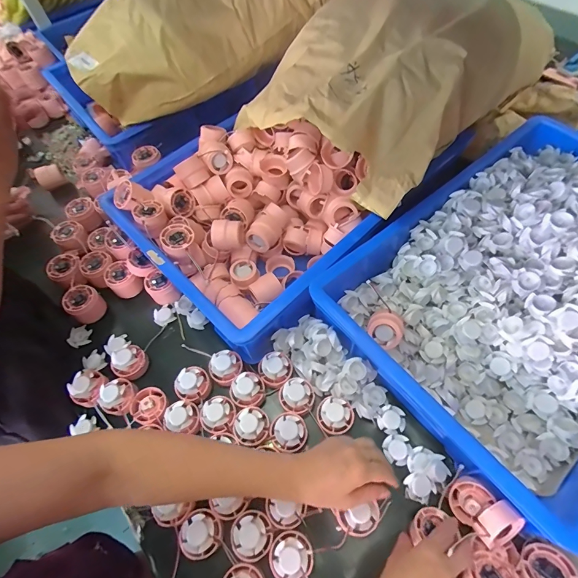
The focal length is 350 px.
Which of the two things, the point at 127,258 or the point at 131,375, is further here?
the point at 127,258

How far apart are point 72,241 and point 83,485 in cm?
52.6

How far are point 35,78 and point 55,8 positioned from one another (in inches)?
10.88

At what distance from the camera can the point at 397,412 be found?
1.719 ft

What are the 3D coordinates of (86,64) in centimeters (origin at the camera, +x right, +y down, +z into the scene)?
(-40.1, -44.4, 69.1)

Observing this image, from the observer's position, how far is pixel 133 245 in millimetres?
645

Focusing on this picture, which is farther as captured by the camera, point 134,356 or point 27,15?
point 27,15

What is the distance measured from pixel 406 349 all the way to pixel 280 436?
231 millimetres

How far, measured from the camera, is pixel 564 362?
0.48 m

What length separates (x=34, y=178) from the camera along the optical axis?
830 millimetres

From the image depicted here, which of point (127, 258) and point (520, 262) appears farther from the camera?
point (127, 258)

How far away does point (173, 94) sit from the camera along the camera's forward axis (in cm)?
72.1

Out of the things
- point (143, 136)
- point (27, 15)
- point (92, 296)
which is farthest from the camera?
point (27, 15)

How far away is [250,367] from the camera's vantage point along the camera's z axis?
0.57m

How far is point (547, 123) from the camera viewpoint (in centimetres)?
64.6

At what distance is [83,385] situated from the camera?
0.54m

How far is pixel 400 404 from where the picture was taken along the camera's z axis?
536 millimetres

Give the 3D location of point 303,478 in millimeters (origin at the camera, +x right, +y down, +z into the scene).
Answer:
(16, 214, 394)

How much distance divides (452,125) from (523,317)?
0.32 metres

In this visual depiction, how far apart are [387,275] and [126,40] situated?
67.3 centimetres

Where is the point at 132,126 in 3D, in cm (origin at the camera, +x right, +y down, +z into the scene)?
(-32.2, -33.5, 72.2)

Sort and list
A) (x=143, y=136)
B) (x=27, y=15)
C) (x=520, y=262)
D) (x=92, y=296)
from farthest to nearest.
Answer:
(x=27, y=15)
(x=143, y=136)
(x=92, y=296)
(x=520, y=262)

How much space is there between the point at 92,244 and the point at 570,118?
1.04 m
